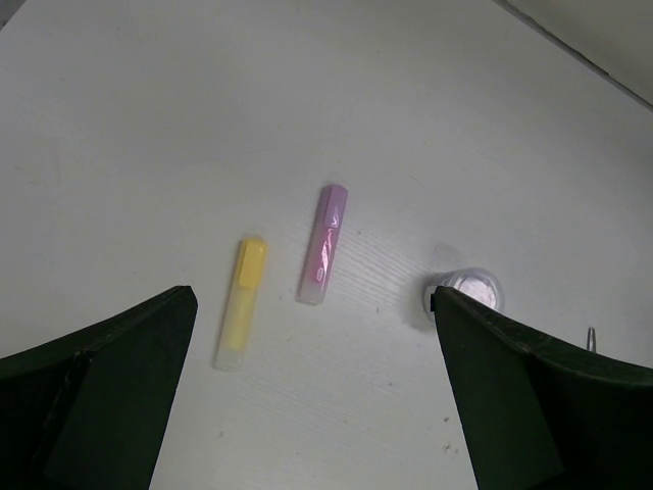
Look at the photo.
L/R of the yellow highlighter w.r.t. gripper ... left
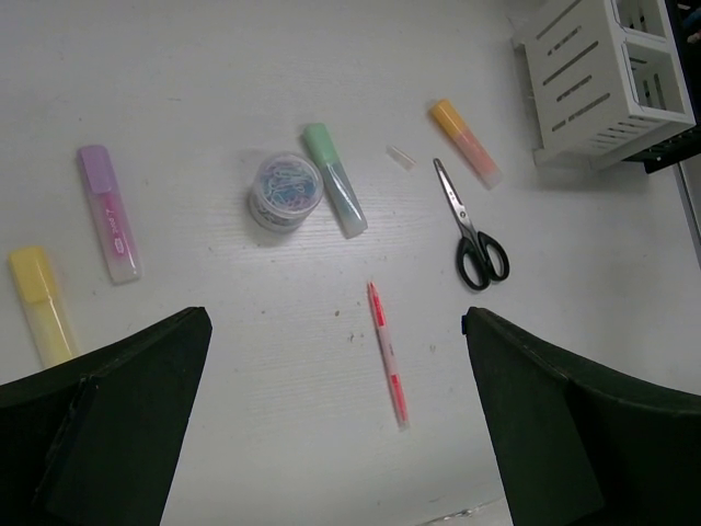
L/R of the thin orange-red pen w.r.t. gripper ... right
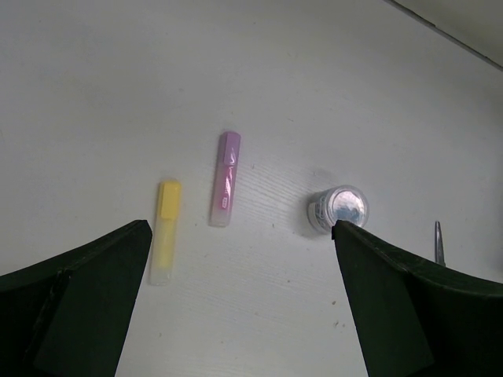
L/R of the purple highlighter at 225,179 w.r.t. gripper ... left
